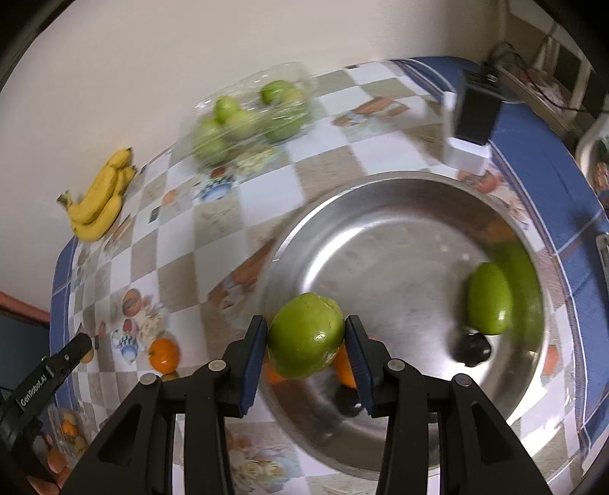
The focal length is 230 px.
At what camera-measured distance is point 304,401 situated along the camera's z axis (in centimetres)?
15.5

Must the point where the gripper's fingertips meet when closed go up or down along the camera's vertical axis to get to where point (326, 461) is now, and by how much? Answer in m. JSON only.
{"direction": "down", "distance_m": 0.101}

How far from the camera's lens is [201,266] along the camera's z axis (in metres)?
0.234

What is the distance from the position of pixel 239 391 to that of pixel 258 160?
258 millimetres

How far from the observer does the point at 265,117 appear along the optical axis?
217mm

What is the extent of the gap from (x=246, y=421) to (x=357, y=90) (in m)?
0.423

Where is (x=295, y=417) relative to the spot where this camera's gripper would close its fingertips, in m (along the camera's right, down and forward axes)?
(-0.007, 0.075, 0.011)

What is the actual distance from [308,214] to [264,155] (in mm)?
133

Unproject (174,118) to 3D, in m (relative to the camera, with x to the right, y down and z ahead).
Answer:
(-0.231, -0.257, 0.313)

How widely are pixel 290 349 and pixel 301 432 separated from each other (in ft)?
0.270

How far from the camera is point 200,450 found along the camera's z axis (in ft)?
0.128

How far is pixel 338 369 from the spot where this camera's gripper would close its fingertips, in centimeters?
4.7

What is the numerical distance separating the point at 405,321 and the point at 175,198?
31.9 cm

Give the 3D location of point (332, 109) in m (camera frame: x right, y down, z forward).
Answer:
(0.039, -0.202, 0.261)

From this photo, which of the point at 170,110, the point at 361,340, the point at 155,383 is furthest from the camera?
the point at 170,110

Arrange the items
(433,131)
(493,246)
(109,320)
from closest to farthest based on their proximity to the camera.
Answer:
(493,246)
(433,131)
(109,320)

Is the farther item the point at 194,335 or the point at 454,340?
the point at 194,335

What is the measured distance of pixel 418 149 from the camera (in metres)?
0.209

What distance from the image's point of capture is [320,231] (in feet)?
0.617

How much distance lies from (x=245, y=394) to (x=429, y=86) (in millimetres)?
406

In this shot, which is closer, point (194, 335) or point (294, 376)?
point (294, 376)

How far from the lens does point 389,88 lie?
251 mm

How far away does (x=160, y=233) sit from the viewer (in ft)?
0.895

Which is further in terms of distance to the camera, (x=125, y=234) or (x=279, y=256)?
(x=125, y=234)

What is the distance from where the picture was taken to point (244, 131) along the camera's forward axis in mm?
229

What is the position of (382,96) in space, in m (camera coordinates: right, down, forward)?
(0.108, -0.227, 0.248)

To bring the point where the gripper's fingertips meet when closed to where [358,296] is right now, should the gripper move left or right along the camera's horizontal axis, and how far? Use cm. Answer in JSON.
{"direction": "right", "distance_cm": 4.3}
